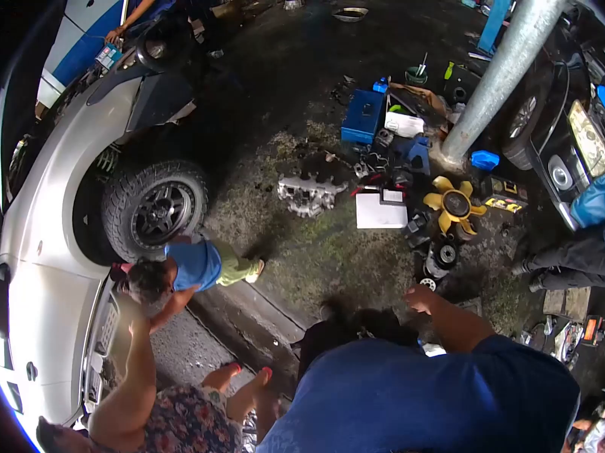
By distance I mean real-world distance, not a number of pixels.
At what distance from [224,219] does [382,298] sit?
1.18 m

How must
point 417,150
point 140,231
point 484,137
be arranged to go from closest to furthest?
point 140,231 < point 417,150 < point 484,137

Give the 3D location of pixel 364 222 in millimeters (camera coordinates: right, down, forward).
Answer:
(374, -25, 1369)

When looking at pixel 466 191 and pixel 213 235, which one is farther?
pixel 213 235

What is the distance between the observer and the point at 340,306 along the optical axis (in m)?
1.32

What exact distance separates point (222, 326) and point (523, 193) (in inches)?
94.40

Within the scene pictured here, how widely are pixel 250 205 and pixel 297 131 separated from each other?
0.68m

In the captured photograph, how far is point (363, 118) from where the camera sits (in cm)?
149.1

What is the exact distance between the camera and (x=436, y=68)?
4.820 feet

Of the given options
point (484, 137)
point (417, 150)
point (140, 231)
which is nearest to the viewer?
point (140, 231)

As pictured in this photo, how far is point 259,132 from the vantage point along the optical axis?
1834mm

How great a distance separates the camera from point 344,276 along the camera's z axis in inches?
53.81

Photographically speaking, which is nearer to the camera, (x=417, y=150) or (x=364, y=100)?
(x=417, y=150)

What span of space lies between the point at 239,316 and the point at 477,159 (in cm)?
206.9

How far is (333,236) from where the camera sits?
1.41 metres

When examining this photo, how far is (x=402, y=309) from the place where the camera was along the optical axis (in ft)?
4.03

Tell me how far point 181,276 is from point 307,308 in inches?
32.29

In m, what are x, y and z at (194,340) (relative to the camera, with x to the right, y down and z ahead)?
(-0.824, 0.830, 1.452)

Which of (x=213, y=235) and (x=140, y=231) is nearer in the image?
(x=140, y=231)

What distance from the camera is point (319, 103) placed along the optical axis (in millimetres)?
1717

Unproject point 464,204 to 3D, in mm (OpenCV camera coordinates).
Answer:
(1009, -152, 1203)

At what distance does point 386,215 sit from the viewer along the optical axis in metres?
1.35

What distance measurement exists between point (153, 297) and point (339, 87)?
6.569 ft
